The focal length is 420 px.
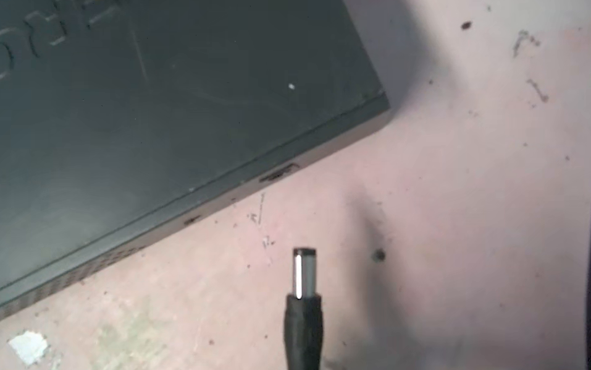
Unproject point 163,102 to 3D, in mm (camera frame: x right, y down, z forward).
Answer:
(-32, -19, 100)

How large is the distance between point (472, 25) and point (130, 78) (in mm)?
89

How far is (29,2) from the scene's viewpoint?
0.347 ft

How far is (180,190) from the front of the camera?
0.323ft

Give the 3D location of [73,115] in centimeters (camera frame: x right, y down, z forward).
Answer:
(-5.5, -1.6, 10.3)

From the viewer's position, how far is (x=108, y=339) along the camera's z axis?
0.124m

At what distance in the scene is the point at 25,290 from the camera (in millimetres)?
104

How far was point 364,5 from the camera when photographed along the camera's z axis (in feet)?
0.370

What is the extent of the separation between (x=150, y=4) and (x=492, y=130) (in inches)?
3.58

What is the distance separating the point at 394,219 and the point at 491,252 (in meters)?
0.025

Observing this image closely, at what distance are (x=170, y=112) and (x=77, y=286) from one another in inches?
2.45

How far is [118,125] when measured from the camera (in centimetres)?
10.1

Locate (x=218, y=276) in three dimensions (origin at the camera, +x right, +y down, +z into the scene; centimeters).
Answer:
(-2.1, 2.4, 11.8)

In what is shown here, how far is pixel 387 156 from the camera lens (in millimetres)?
111

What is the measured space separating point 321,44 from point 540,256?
0.238 feet

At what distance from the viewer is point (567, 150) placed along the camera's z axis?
0.341ft

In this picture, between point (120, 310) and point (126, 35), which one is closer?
point (126, 35)

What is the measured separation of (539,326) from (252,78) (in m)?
0.090

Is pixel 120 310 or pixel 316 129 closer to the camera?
pixel 316 129

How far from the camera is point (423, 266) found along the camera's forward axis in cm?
10.9
